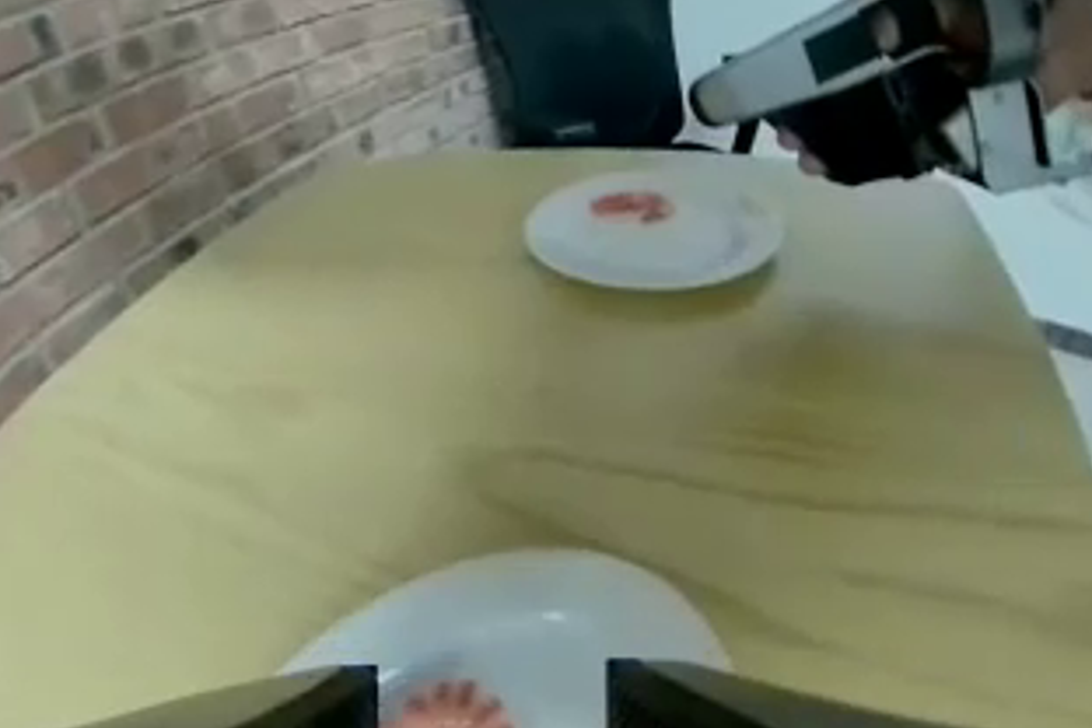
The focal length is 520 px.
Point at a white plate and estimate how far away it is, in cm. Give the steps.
Position in the image: (652, 229)
Opposite edges: (526, 229), (782, 229)
Size in the image = 782 − 526 = 256 px
Physical size ≈ 15.2 cm
Depth = focal length × physical size / size in the image = 520 × 15.2 / 256 = 30.9 cm
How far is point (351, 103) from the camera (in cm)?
77.9
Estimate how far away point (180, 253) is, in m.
0.590
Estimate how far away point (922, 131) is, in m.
0.182
